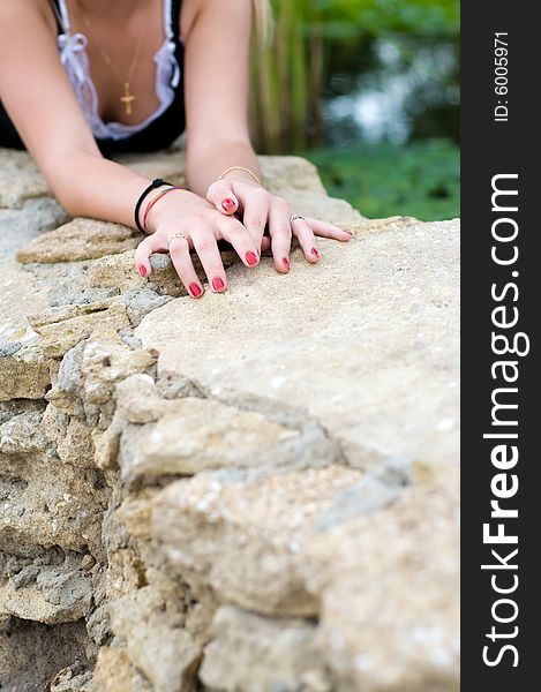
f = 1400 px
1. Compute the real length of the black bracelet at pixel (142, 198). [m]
0.06 m
